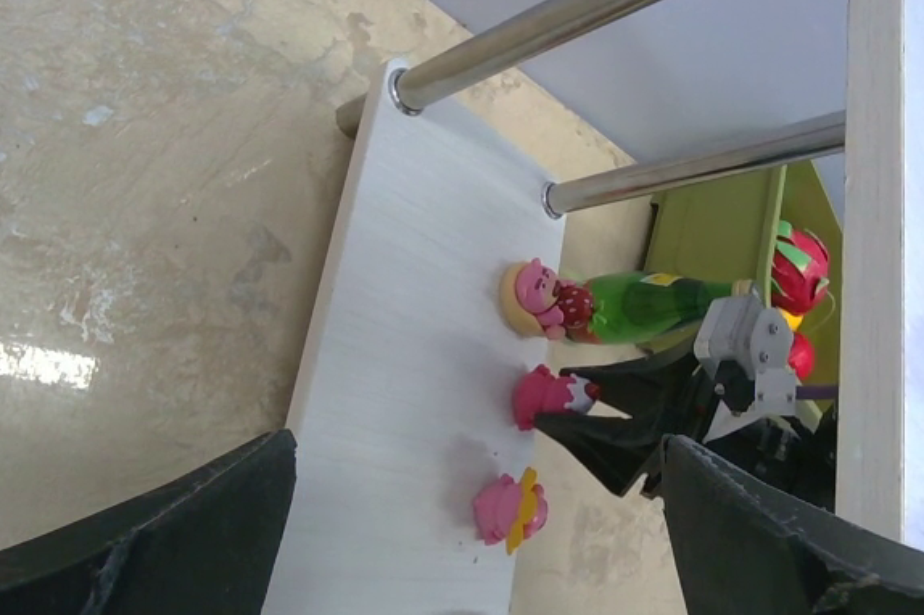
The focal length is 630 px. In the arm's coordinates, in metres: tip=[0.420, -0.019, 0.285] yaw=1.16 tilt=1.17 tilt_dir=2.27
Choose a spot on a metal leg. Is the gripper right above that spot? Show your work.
Metal leg: at (511, 41)
Going straight down, the gripper lands at: (112, 429)
Error right in the picture ≈ 0.137 m
Error up in the picture ≈ 0.219 m
Picture right, in the arm's axes = (cos(yaw), sin(yaw)) = (cos(1.16), sin(1.16)) = (0.399, 0.917)
Picture up, in the arm's axes = (-sin(yaw), cos(yaw)) = (-0.917, 0.399)
Move = error right * picture right + error up * picture up = 0.137 * (0.399, 0.917) + 0.219 * (-0.917, 0.399) = (-0.146, 0.213) m
Target = tip + move = (0.420, -0.019) + (-0.146, 0.213) = (0.274, 0.194) m
Length of the move = sqrt((-0.146)^2 + 0.213^2) = 0.258 m
Lined up (within 0.02 m)? 0.258 >= 0.02, so no
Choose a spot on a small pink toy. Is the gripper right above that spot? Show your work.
Small pink toy: at (540, 392)
Going straight down, the gripper lands at: (112, 429)
Error right in the picture ≈ 0.242 m
Error up in the picture ≈ 0.027 m
Picture right, in the arm's axes = (cos(yaw), sin(yaw)) = (cos(1.16), sin(1.16)) = (0.399, 0.917)
Picture up, in the arm's axes = (-sin(yaw), cos(yaw)) = (-0.917, 0.399)
Move = error right * picture right + error up * picture up = 0.242 * (0.399, 0.917) + 0.027 * (-0.917, 0.399) = (0.072, 0.233) m
Target = tip + move = (0.420, -0.019) + (0.072, 0.233) = (0.492, 0.214) m
Length of the move = sqrt(0.072^2 + 0.233^2) = 0.244 m
Lined up (within 0.02 m)? 0.244 >= 0.02, so no
